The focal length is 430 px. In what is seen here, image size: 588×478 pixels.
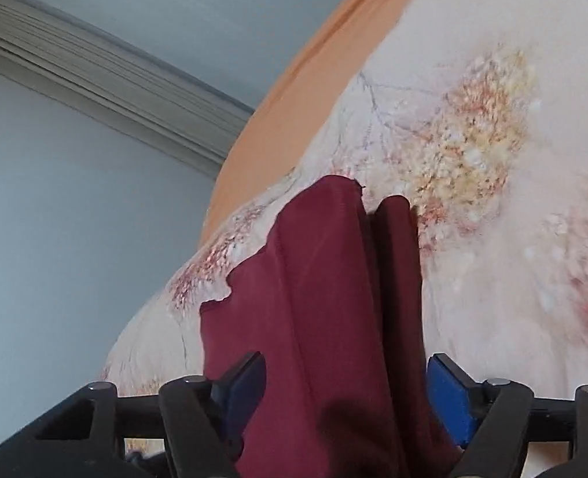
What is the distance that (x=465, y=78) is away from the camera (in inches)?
10.44

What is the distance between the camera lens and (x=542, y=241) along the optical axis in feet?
0.537

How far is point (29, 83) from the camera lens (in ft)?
7.090

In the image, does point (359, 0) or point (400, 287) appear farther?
point (359, 0)

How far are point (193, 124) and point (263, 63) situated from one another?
0.538 metres

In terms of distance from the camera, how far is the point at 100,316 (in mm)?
1695

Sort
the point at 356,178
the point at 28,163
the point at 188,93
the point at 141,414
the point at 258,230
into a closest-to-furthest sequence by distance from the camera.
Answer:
1. the point at 141,414
2. the point at 356,178
3. the point at 258,230
4. the point at 28,163
5. the point at 188,93

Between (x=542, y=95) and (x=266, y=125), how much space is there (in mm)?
935

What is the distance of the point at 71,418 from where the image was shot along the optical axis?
0.078 m

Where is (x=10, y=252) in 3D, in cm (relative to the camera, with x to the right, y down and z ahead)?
(-124.1, 4.4, 159.0)

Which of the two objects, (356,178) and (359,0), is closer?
(356,178)

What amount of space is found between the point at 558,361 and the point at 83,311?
6.028ft

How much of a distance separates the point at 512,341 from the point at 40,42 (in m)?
2.696

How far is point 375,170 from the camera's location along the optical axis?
1.013 ft

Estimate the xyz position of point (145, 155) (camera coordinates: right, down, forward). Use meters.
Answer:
(-0.881, -0.491, 2.416)

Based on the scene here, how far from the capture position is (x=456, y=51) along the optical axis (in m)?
0.284

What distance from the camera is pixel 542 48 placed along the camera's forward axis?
20.4 centimetres

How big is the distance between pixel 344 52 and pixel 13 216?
1666mm

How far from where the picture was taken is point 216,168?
2.590 m

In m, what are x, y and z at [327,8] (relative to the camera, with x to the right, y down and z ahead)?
(0.141, -1.170, 1.971)

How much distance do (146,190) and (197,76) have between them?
68.2 centimetres

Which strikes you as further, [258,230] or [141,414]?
[258,230]

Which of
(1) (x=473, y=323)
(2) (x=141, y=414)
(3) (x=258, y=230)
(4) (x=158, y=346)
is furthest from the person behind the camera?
(4) (x=158, y=346)
